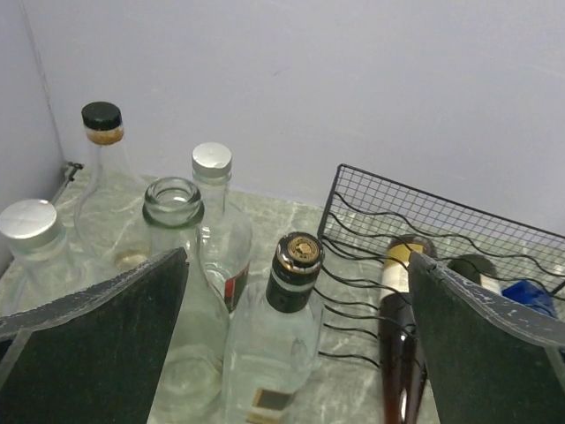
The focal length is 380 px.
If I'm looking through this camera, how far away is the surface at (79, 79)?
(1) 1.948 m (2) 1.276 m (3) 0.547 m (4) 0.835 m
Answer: (3) 0.547 m
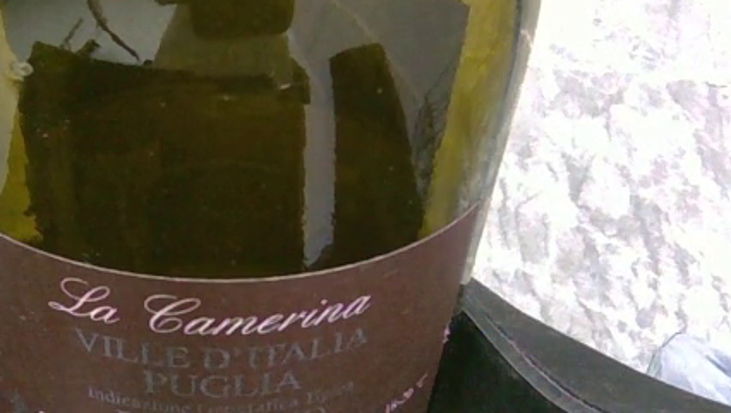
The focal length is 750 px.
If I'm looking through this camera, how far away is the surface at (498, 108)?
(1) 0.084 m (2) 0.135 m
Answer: (1) 0.084 m
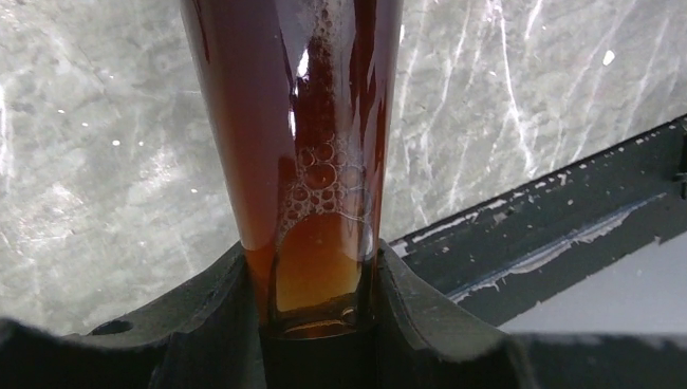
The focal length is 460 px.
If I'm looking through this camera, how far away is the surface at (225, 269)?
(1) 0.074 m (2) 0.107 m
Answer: (2) 0.107 m
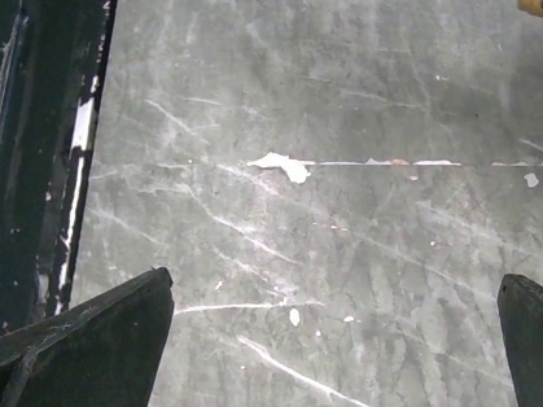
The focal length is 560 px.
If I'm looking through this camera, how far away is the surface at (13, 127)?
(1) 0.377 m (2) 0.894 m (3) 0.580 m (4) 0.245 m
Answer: (1) 0.377 m
